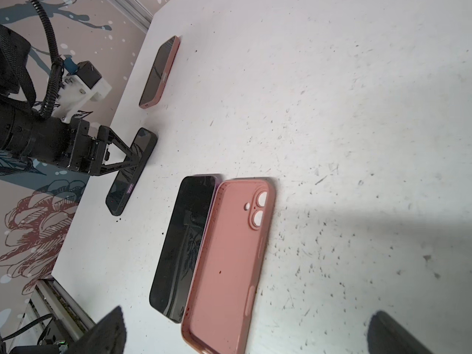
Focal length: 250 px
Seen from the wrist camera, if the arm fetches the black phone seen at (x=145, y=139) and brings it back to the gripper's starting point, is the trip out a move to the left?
yes

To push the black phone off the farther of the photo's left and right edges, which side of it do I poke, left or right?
left

